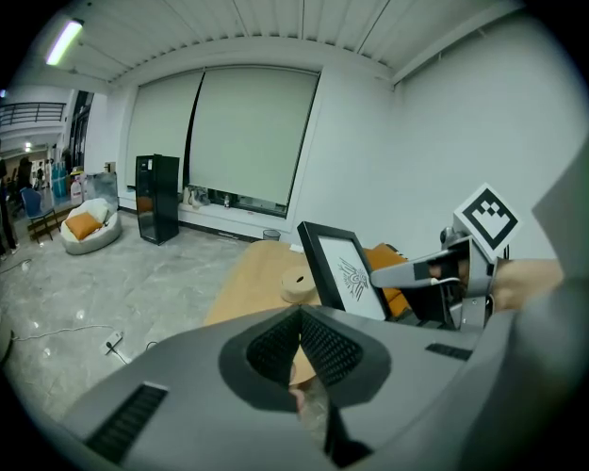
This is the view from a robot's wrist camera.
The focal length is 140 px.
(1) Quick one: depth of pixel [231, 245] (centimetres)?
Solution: 179.1 cm or so.
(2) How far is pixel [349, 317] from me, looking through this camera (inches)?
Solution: Close to 3.2 in.
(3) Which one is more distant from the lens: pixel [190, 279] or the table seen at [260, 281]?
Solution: Farther: pixel [190, 279]
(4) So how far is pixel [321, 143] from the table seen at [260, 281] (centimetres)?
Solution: 161.6 cm
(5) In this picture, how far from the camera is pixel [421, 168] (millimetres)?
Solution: I'd estimate 1257 mm.
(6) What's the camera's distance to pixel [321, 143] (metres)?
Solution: Approximately 1.493 m.
